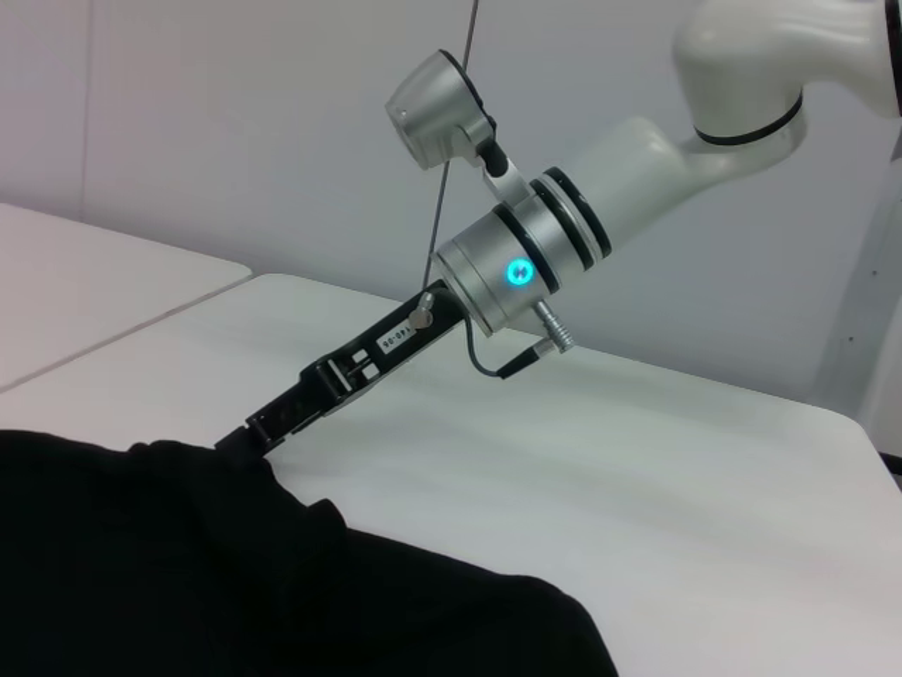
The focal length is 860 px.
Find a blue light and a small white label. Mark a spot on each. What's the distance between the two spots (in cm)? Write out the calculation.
Blue light: pixel (522, 271), depth ≈ 43.7 cm
Small white label: pixel (402, 332), depth ≈ 47.1 cm
Difference in the image plane ≈ 7.0 cm
Depth difference = 47.1 - 43.7 = 3.4 cm
Straight-line distance = √(difference in the image plane² + depth difference²) = √(7.0² + 3.4²) = 7.8 cm
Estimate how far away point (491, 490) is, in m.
0.529
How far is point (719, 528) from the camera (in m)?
0.538
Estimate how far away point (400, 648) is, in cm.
35.9
